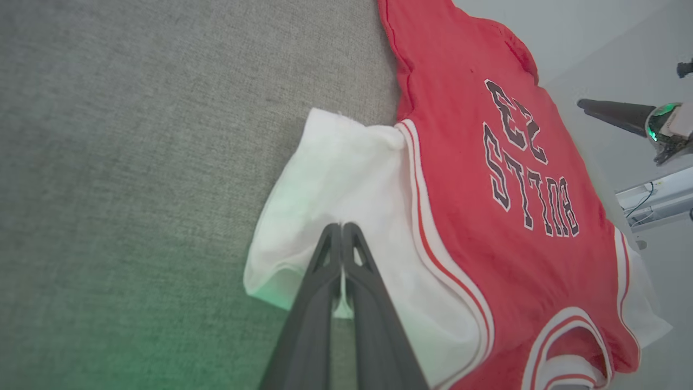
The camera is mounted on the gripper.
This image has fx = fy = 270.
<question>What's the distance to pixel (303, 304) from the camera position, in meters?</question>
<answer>0.06m</answer>
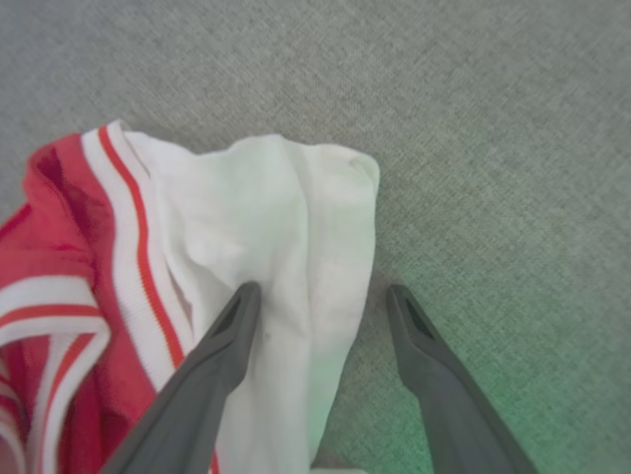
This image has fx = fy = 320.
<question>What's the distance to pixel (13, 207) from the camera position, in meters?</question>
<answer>0.12m</answer>
